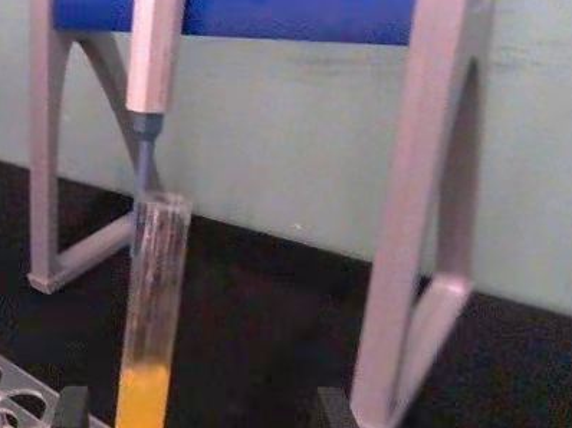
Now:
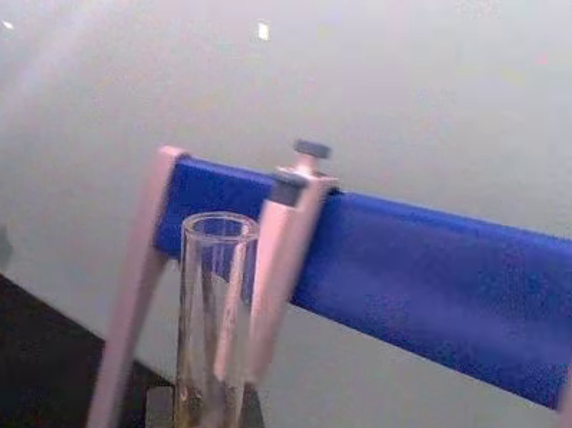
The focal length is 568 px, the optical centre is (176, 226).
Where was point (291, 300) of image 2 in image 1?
[182, 31]
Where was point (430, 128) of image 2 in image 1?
out of view
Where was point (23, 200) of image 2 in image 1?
out of view
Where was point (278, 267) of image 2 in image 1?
out of view
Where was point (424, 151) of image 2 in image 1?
out of view
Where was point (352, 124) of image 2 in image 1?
out of view
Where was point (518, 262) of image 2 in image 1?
out of view
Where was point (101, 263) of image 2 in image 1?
[18, 95]
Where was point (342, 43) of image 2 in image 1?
out of view
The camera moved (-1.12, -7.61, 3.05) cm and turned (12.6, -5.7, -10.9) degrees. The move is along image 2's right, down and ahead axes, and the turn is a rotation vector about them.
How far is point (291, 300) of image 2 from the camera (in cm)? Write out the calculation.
Match in image 1: (182, 31)
Lens distortion: small
Corrected for the turn = (182, 31) rotated by (-12.6, 5.7, 10.9) degrees = (261, 171)
Parallax in y = 171 - 300 = -129 px
Pixels from centre = 171 - 226 = -55 px
Depth = (focal length * move down - pixels from centre * move ahead) / parallax = (568 * (-7.61) - (-55) * 3.05) / (-129) = (-4322.48 - (-167.75)) / (-129) = -4154.73 / (-129) = 32.2 cm
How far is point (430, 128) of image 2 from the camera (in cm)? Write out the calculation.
Match in image 1: out of view, so can't triangulate
Depth by eye ~ 37.3 cm
